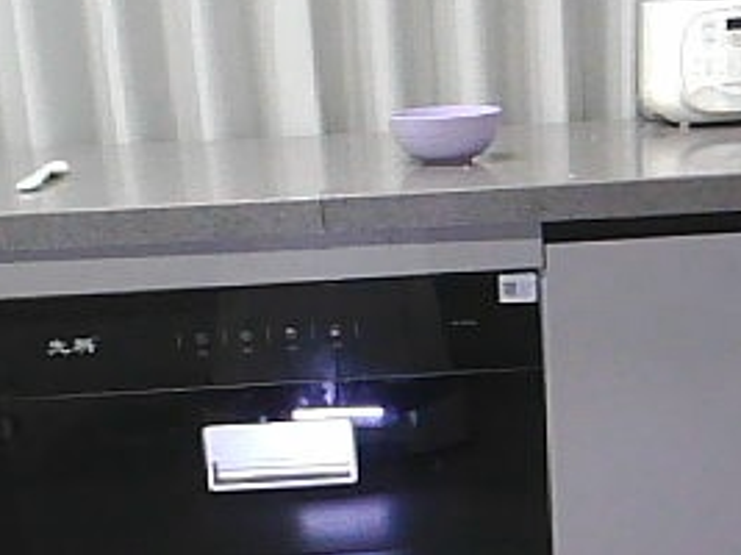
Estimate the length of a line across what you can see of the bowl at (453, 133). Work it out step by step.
Physical size ≈ 11.4 cm
Edge pixels: (395, 133), (495, 133)
Apparent size = 495 - 395 = 100 px
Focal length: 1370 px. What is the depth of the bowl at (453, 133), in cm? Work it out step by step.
Depth = focal length * physical size / apparent size = 1370 * 11.4 / 100 = 156.2 cm
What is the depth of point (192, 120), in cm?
200.8
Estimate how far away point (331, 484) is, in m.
1.51
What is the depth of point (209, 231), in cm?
140.5
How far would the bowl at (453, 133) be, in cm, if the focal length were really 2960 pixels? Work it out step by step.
Depth = focal length * physical size / apparent size = 2960 * 11.4 / 100 = 337.4 cm
